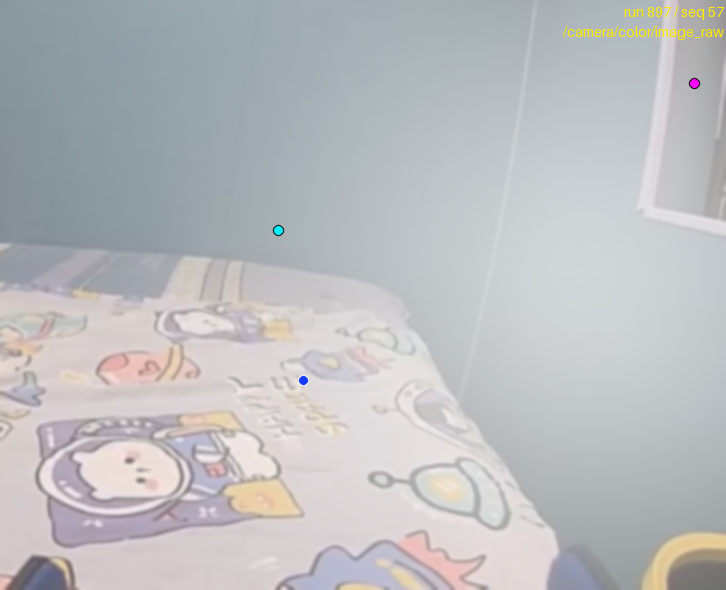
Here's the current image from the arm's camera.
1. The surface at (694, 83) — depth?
1.1m from the camera.
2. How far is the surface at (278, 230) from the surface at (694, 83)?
About 1.3m.
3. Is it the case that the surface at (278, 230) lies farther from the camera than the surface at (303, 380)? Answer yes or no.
yes
